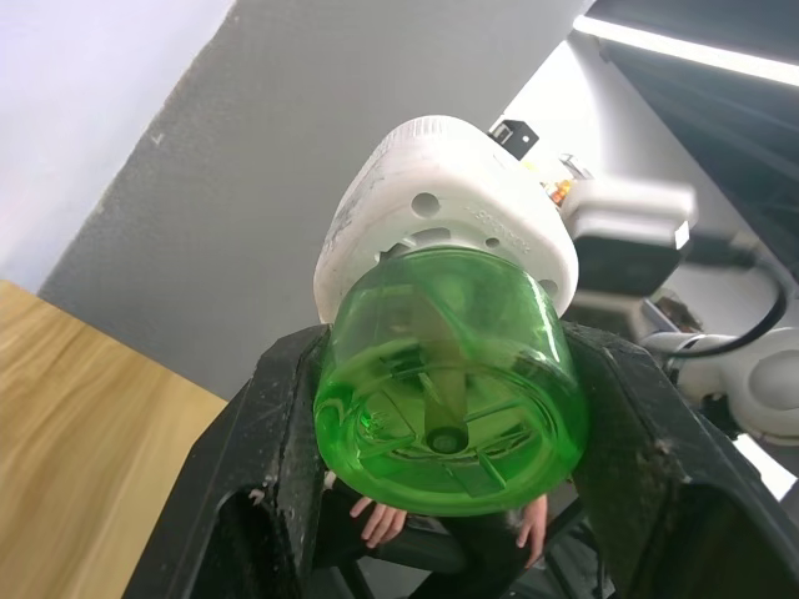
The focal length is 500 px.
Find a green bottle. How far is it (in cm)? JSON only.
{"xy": [451, 411], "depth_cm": 7.7}
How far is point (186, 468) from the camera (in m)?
0.061
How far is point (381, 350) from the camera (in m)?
0.071
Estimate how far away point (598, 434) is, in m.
0.075
